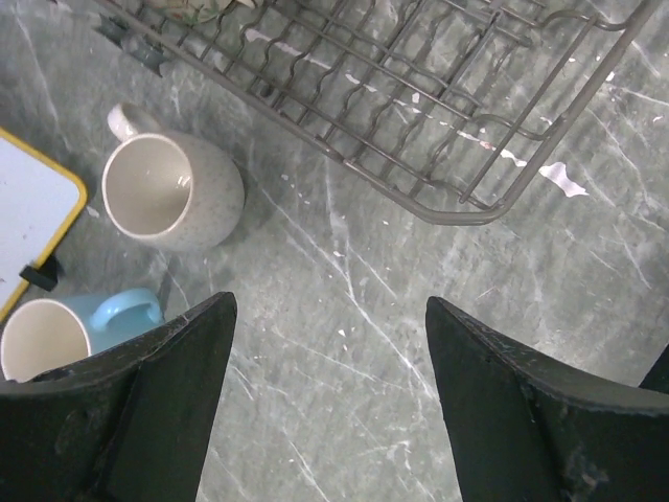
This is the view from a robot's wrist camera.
So in this shot, is the cream-white mug @ column 172, row 187 right or left of the light blue mug @ column 49, row 334? Right.
Is the cream-white mug @ column 172, row 187 less than 7 centimetres wide from edge to edge? No.
With the cream-white mug @ column 172, row 187 as the fixed target, is the light blue mug @ column 49, row 334 moved down or up in the image? Up.
